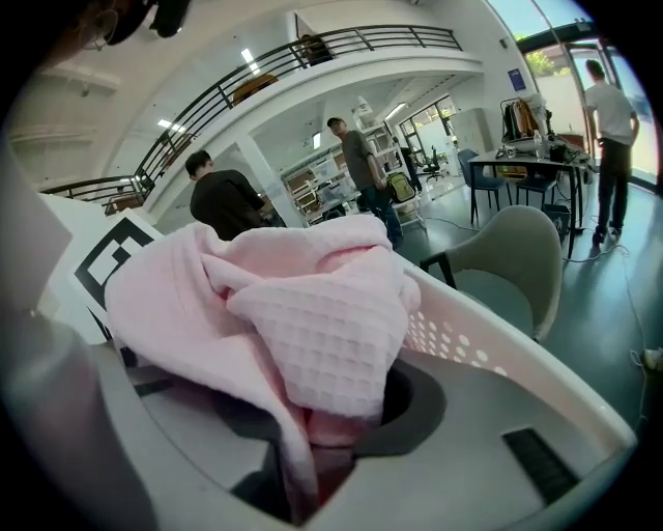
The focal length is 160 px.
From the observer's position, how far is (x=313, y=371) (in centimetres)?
12.0

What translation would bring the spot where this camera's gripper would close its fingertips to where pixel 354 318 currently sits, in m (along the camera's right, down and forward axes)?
(0.028, -0.008, 0.017)

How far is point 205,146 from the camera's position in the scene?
5.948 ft

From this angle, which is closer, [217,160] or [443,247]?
[443,247]

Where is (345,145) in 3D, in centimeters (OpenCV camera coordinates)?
(19.3, -140.2, 158.8)

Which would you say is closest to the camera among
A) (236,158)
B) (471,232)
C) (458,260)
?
(458,260)

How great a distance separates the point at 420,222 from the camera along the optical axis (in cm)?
222.1

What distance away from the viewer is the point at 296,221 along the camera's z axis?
2.505 metres

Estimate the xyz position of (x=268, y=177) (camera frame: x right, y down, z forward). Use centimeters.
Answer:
(-94.9, -135.3, 218.4)

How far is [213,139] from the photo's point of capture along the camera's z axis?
1786 mm

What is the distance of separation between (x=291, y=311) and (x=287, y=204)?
100.26 inches

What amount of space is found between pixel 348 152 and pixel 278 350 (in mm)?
2037

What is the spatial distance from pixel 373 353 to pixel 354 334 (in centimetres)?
2.4

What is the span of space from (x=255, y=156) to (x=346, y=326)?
2.837 m

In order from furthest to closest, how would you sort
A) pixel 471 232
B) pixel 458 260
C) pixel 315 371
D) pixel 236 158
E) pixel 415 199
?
pixel 236 158 → pixel 415 199 → pixel 471 232 → pixel 458 260 → pixel 315 371

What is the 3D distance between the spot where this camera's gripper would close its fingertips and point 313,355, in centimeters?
3.0

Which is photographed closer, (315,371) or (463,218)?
(315,371)

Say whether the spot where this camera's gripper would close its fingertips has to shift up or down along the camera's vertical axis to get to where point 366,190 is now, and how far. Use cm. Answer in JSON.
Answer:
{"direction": "up", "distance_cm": 96.5}

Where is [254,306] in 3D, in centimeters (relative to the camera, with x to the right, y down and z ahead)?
(-6.7, 3.8, 12.9)

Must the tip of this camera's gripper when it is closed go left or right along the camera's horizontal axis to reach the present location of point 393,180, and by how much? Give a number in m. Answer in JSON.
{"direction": "right", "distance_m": 0.869}

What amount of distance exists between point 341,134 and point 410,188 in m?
1.125

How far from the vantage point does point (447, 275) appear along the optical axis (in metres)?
0.635

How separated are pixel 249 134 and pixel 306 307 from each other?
3.014 metres

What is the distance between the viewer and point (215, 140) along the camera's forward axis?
180.6 centimetres

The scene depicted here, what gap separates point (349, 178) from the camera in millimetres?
2366

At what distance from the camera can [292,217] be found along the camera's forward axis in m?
2.470

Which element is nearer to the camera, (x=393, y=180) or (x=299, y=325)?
(x=299, y=325)
